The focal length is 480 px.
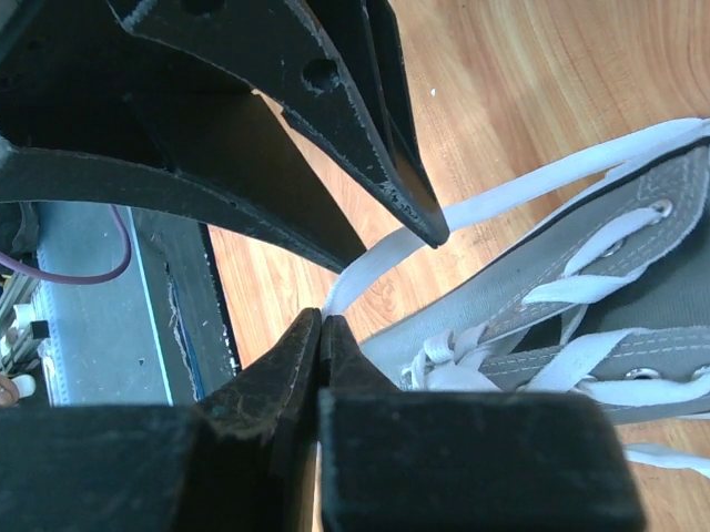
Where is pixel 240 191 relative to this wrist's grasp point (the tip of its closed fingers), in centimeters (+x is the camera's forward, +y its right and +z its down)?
(-1.8, -2.2, -3.8)

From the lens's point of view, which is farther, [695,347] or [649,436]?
[649,436]

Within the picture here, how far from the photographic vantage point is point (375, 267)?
16.1 centimetres

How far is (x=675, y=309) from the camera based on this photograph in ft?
0.50

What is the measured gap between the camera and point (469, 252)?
0.780 ft

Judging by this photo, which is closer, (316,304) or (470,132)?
(470,132)

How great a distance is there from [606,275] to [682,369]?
1.40 inches

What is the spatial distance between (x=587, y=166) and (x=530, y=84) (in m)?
0.05

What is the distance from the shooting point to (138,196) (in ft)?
0.39

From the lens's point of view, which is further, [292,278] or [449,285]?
[292,278]

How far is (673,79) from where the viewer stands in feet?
0.58

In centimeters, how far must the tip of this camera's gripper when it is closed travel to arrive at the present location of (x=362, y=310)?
14.1

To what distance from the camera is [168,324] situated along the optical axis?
46.1 centimetres

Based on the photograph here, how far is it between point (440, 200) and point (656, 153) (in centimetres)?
10.1

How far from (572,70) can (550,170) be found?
4.8 cm

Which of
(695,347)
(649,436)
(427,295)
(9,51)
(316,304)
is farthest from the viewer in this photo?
(316,304)

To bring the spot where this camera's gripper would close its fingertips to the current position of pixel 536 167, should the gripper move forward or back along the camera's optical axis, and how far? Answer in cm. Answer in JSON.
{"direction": "forward", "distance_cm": 6.4}

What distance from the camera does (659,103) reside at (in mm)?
180

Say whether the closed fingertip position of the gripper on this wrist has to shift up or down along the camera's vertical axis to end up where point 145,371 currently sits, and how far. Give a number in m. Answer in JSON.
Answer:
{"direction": "down", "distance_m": 0.096}

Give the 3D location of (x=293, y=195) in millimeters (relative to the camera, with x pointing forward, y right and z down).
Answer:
(153, -20, -23)

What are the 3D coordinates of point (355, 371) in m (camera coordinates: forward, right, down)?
(0.094, 0.000, 0.021)

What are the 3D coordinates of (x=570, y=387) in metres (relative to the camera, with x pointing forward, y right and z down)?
(0.152, 0.068, 0.038)

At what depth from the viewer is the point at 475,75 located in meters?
0.23

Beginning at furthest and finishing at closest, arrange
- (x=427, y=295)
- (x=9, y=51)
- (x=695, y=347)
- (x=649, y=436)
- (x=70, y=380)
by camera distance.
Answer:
(x=70, y=380) > (x=427, y=295) > (x=649, y=436) > (x=695, y=347) > (x=9, y=51)

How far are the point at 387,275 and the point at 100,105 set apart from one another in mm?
189

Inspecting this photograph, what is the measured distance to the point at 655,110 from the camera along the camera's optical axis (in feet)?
0.60

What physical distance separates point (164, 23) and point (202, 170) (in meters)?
0.05
